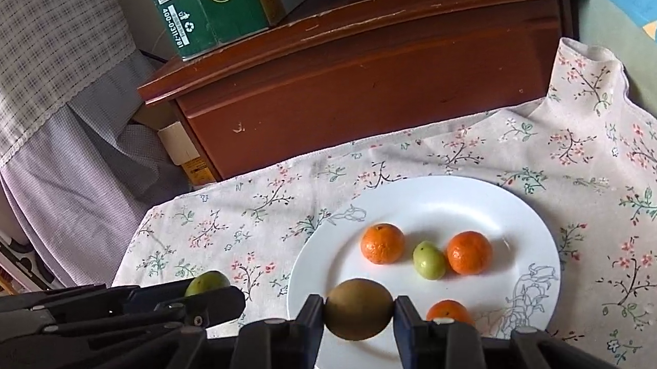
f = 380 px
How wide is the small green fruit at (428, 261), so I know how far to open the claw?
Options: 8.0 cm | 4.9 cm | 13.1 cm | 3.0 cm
3.0 cm
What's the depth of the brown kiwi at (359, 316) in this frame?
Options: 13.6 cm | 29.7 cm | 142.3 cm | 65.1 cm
13.6 cm
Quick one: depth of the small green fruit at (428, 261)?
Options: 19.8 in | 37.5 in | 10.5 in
10.5 in
